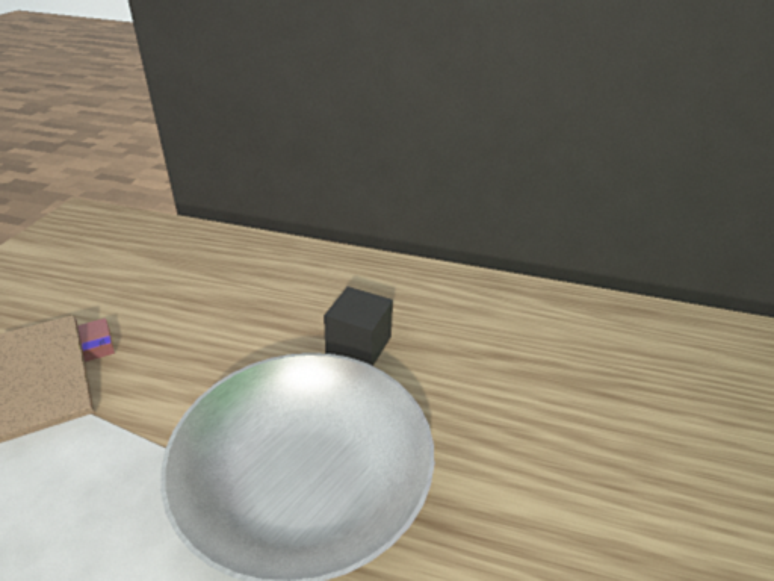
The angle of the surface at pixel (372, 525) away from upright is 55°.
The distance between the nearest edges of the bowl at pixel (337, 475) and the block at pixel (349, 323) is 32mm.
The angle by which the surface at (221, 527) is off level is 35°.
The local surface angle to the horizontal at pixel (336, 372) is 54°.
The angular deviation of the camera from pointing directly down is 52°.
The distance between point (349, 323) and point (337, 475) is 130mm.
